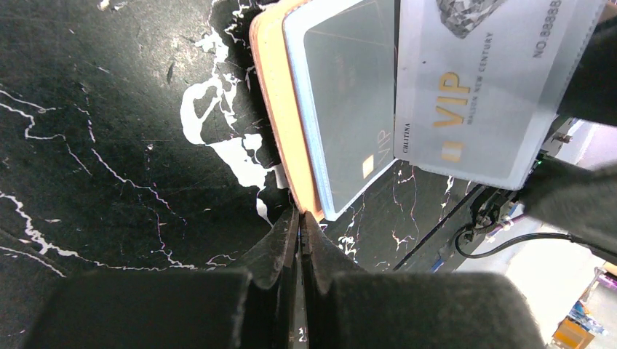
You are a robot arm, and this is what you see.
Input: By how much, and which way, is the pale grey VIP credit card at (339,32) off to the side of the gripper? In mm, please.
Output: 14mm to the right
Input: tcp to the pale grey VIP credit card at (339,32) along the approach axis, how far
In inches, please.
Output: 0.8in
